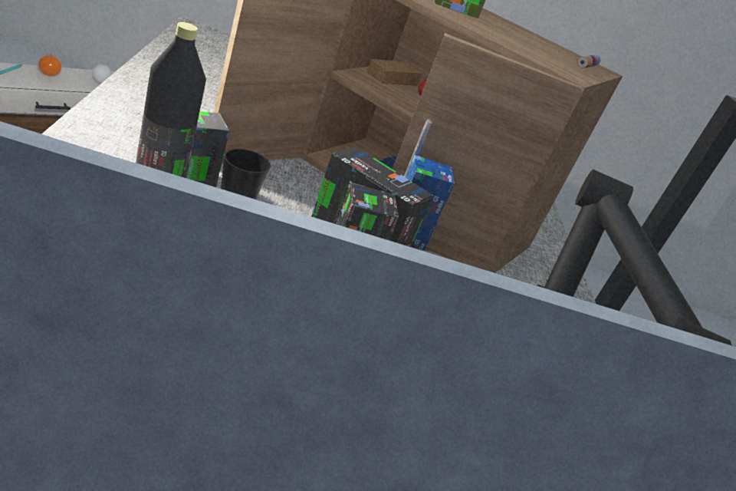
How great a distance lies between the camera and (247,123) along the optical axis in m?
1.34

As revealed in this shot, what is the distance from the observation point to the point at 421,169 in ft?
3.69

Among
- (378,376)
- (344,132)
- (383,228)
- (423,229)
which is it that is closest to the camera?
(378,376)

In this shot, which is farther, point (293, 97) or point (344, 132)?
point (344, 132)

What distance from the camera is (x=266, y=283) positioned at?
54.8 centimetres

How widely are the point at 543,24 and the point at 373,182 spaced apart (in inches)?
94.43

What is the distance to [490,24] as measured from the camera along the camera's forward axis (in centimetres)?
129.2

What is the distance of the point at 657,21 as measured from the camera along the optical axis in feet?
9.90

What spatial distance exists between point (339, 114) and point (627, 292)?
207.1cm

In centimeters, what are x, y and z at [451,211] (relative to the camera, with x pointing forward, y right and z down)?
(125.2, 15.5, -6.4)

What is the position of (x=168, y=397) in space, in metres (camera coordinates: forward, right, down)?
(0.622, -0.185, 0.141)

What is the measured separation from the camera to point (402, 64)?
1.49m

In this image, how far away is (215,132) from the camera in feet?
3.94

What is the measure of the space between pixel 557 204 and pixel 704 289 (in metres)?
0.93

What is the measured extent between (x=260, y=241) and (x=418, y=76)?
1.04 metres

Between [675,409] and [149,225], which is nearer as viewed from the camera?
[149,225]

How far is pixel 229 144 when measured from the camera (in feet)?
4.41

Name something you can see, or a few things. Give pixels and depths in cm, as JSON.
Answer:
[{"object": "box", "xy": [394, 72], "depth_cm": 143.2}, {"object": "battery", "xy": [588, 60], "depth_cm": 122.4}]
